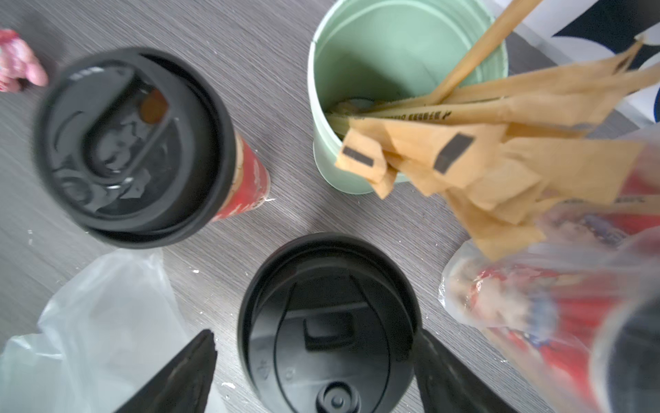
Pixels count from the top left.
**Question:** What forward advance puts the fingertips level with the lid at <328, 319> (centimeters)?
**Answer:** 0.6 cm

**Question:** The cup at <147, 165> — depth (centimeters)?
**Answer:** 10.0 cm

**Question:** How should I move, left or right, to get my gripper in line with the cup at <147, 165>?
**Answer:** left

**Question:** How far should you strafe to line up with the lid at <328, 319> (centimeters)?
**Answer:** right 0.4 cm

